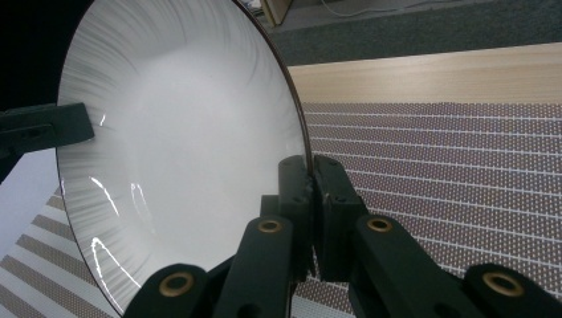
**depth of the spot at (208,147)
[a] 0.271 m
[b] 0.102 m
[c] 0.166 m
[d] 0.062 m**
c

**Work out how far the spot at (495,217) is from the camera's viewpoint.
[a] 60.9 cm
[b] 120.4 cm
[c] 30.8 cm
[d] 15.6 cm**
d

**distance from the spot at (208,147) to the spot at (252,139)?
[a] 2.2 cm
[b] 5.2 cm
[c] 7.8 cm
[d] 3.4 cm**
d

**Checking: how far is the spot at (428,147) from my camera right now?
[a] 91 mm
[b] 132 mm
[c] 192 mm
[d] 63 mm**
c

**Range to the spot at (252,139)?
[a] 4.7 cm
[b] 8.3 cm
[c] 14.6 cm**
c

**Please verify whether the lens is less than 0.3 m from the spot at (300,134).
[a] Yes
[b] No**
a

